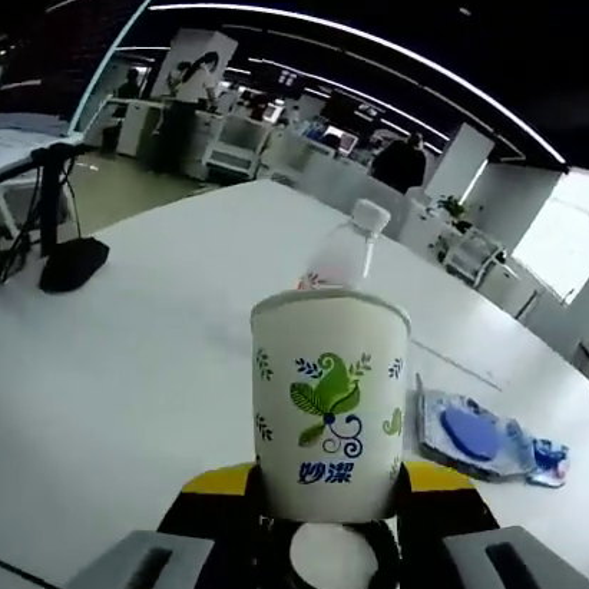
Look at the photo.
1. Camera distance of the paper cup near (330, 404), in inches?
3.7
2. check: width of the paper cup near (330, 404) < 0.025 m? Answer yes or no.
no
